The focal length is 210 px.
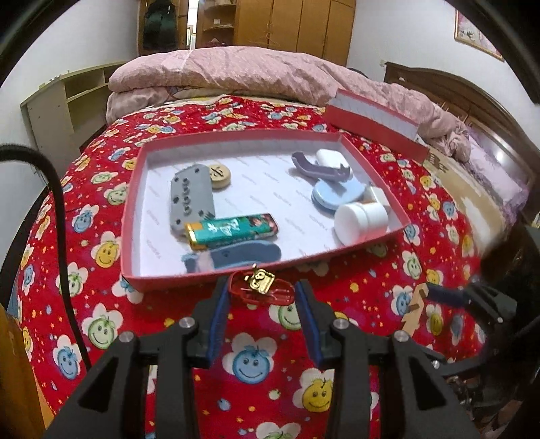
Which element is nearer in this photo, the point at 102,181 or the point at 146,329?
the point at 146,329

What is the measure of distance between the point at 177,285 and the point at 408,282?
0.23m

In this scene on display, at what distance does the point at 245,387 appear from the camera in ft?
0.38

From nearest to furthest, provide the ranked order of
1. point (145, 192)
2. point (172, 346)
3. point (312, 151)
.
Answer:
point (172, 346) < point (145, 192) < point (312, 151)

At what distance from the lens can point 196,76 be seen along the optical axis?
20.66 inches

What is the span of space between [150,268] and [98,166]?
0.21 metres

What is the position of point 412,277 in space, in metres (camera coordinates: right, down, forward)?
(0.172, 0.053, 0.185)

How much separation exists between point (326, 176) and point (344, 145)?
9.8 cm

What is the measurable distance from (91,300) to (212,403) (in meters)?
0.13

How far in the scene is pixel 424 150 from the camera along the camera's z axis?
0.35 metres

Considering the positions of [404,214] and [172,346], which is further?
[404,214]

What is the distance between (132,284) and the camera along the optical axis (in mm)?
124

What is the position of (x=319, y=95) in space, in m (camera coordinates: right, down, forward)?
(0.214, -0.495, 0.617)

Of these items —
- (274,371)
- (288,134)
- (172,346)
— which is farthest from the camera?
(288,134)

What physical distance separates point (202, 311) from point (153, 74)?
2.559 feet

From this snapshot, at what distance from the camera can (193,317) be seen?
0.08 metres

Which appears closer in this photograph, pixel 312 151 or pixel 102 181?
pixel 102 181

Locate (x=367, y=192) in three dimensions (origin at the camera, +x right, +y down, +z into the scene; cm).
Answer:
(12.5, -4.5, 21.9)

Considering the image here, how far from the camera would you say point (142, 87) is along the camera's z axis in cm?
52.0

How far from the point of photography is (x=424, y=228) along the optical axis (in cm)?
22.9

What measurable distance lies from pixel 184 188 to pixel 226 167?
61mm

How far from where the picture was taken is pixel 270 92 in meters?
0.61

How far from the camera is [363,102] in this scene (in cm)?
46.8
